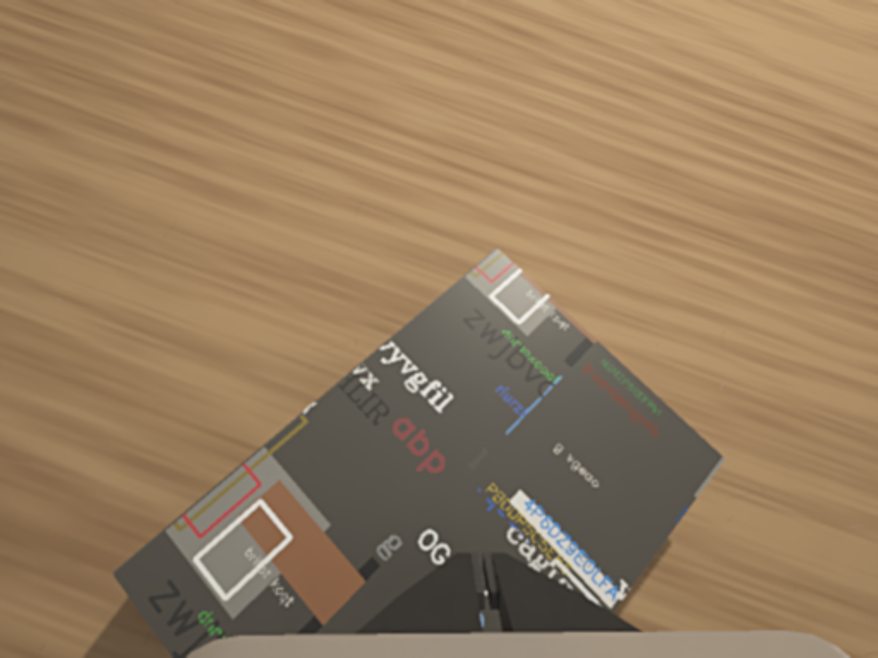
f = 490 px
Prompt: Distance, please: fingertips to the book. (Unit: centimetres)
Response: 4.0 cm in a straight line.

Prompt: With 30 cm more along my pointing direction, would I still be short of the point at column 873, row 233? (yes/no)
Response: No

Prompt: what sideways move puts the gripper in line with the point at column 772, row 622 in centimetres?
Response: Looks like 11.6 cm right.

Prompt: Compute the up-down displacement of the point at column 772, row 622 from the gripper's pointing axis in the tool frame. (Unit: centimetres)
Response: 5.1 cm down in the wrist view.

Prompt: Is the point at column 772, row 622 still farther away than 13 cm along the line the tool tip is pointing? (yes/no)
Response: No

Prompt: Does the point at column 873, row 233 lie on the left-hand or right-hand side of the gripper?
Response: Should be right.

Prompt: how do i move the hand so it points straight at the point at column 523, row 499, left/right and up/down
(Unit: centimetres)
Response: Needs 1.8 cm right and 0.4 cm up to point at the point at column 523, row 499.

Prompt: Would you say the end effector should go up or down, in its camera view, to point directly at the point at column 873, row 233?
Response: In the picture, up.

